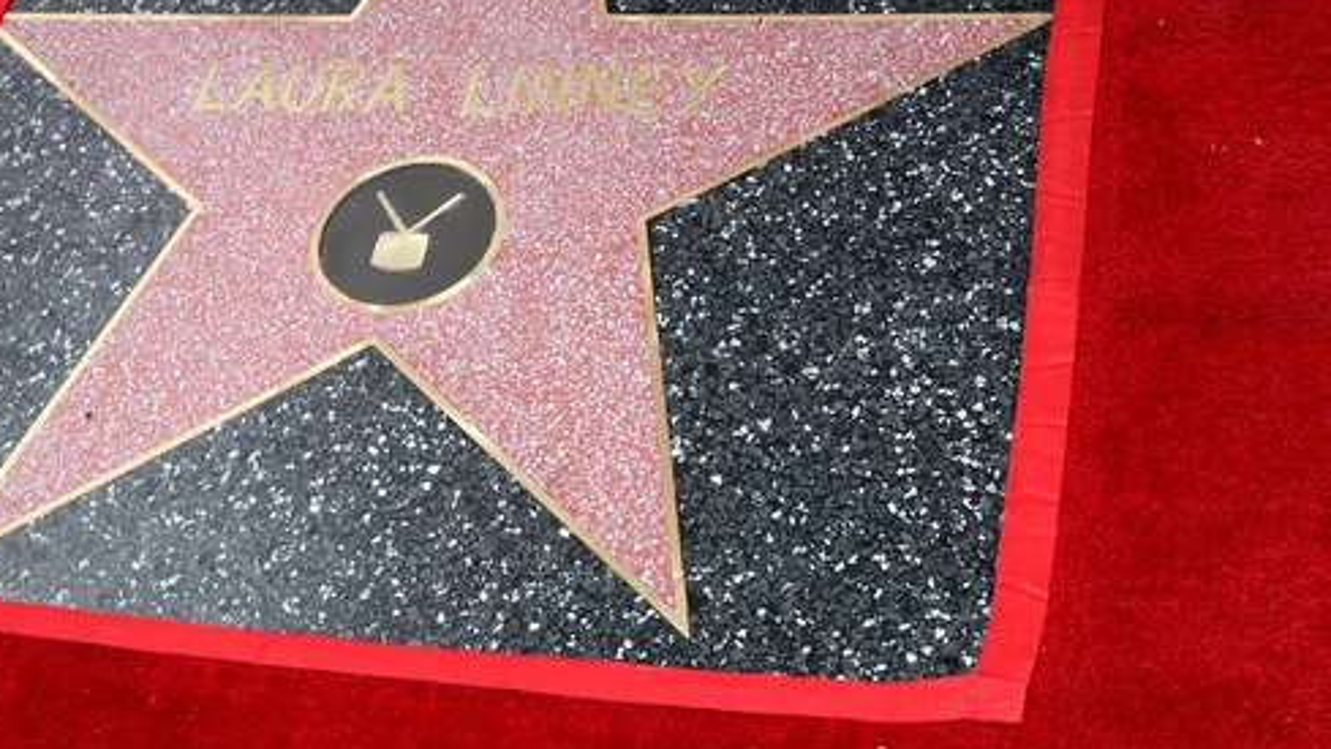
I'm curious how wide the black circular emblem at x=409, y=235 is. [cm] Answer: 13 cm
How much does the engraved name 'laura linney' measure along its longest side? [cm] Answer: 35 cm
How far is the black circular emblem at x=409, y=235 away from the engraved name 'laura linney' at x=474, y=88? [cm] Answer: 13 cm
